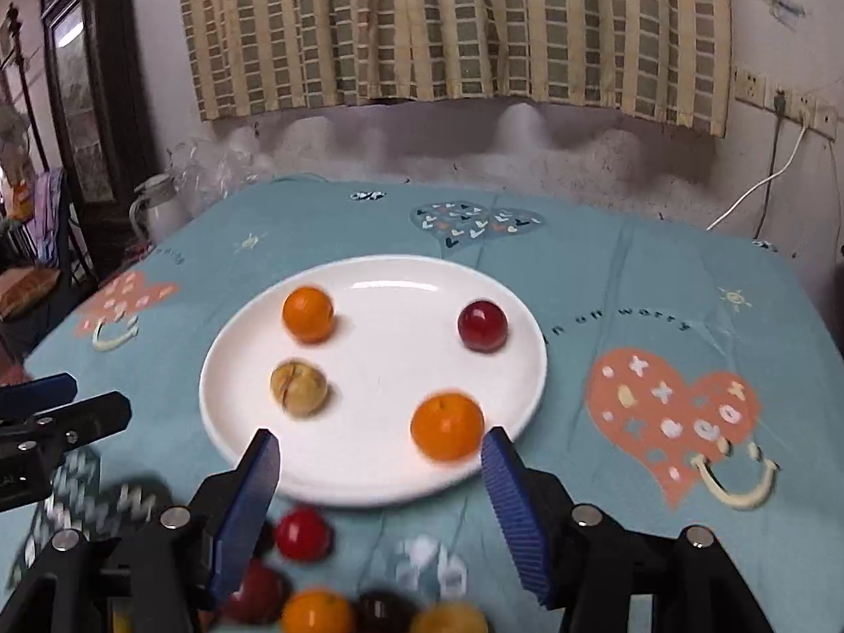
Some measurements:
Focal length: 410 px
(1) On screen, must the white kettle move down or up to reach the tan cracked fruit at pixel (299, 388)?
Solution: down
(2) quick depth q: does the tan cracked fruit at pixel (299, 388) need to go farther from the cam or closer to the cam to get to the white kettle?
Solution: farther
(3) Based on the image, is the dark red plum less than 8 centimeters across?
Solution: Yes
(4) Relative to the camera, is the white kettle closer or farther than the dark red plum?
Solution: farther
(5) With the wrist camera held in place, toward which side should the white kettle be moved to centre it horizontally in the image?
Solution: right
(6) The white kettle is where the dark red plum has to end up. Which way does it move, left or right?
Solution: left
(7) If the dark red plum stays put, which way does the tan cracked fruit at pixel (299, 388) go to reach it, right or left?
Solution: right
